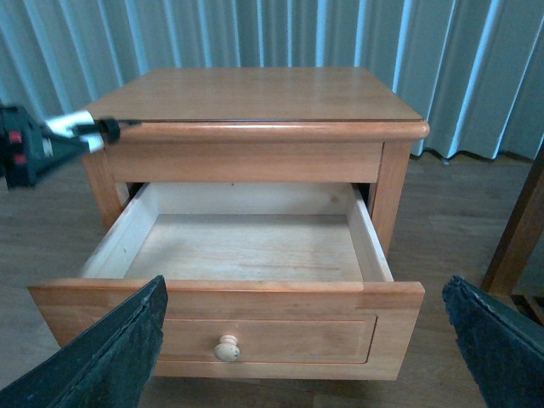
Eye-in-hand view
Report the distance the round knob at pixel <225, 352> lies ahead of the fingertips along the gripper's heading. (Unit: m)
About 0.137 metres along the axis.
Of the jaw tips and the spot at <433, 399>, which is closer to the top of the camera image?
The jaw tips are closer to the top edge than the spot at <433, 399>.
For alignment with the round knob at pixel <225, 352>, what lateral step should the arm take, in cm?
Something like 5.4 centimetres to the left.
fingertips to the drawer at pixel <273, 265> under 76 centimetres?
Yes
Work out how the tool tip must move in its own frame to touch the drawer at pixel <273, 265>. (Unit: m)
The gripper should go 0.009 metres to the left, 0.248 metres down and 0.307 metres forward.
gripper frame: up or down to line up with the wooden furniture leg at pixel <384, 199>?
Move the gripper down.
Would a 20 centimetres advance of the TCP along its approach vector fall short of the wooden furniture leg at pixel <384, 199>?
Yes
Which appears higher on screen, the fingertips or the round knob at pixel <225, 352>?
In the image, the fingertips appear higher than the round knob at pixel <225, 352>.
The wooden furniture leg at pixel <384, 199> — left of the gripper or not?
No
